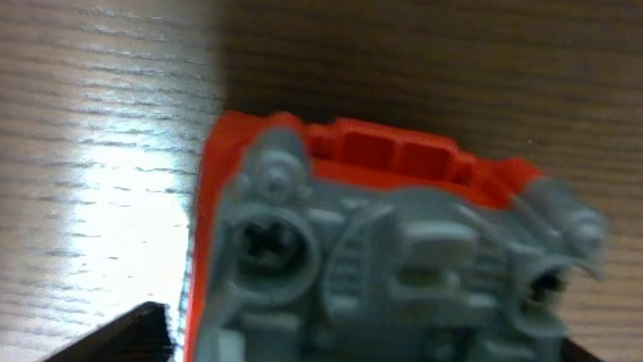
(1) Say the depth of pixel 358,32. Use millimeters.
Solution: 98 millimeters.
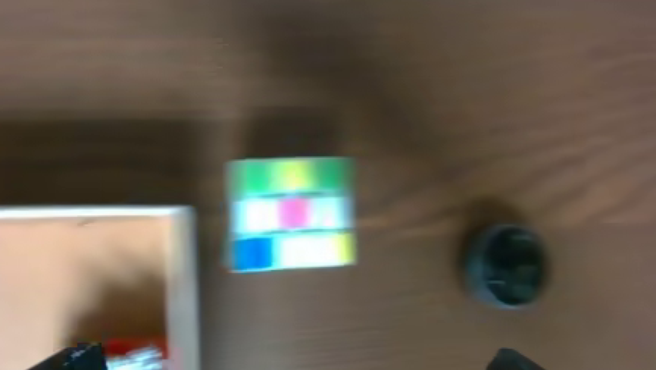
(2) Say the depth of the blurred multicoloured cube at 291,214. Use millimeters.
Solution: 245 millimeters.
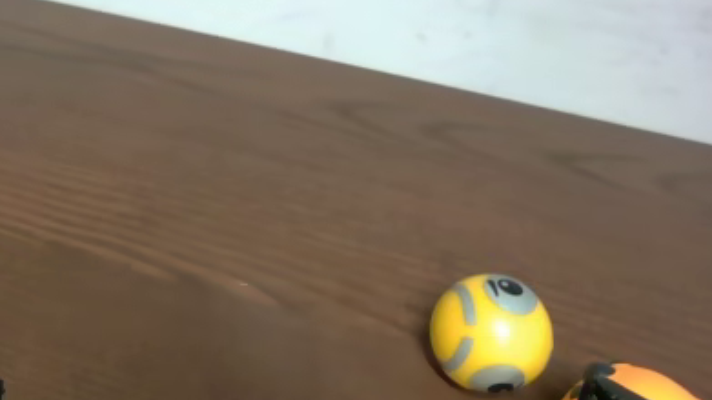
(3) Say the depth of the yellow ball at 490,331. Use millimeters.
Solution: 282 millimeters.
